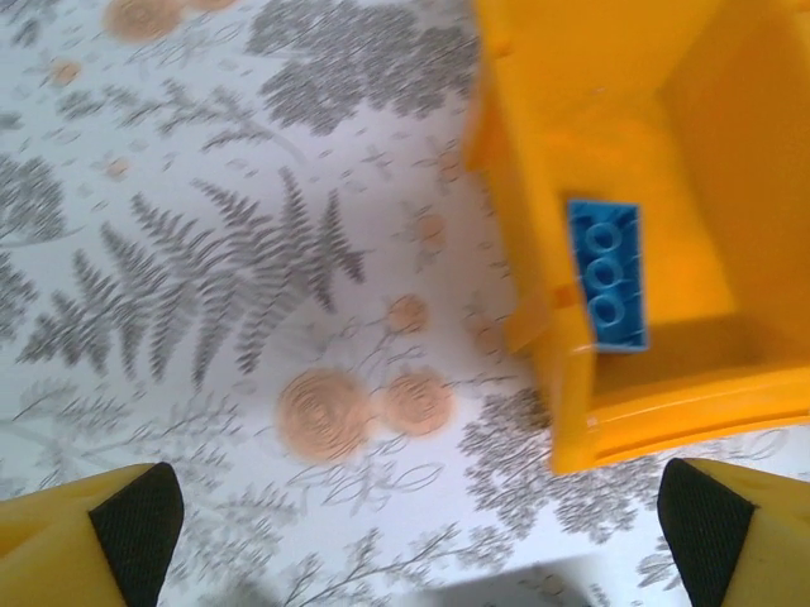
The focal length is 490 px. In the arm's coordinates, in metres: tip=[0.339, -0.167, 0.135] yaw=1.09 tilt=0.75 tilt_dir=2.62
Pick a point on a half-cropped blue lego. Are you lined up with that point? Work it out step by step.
Half-cropped blue lego: at (605, 237)
Spot straight below the gripper: (407, 469)
Error right in the picture ≈ 0.087 m
Error up in the picture ≈ 0.094 m
Picture right, in the arm's axes = (cos(yaw), sin(yaw)) = (cos(1.09), sin(1.09)) = (0.462, 0.887)
Picture up, in the arm's axes = (-sin(yaw), cos(yaw)) = (-0.887, 0.462)
Move = error right * picture right + error up * picture up = 0.087 * (0.462, 0.887) + 0.094 * (-0.887, 0.462) = (-0.043, 0.121) m
New position = tip + move = (0.339, -0.167) + (-0.043, 0.121) = (0.296, -0.046) m
Length of the move = sqrt((-0.043)^2 + 0.121^2) = 0.128 m
Lined up (within 0.02 m)? 0.128 >= 0.02, so no
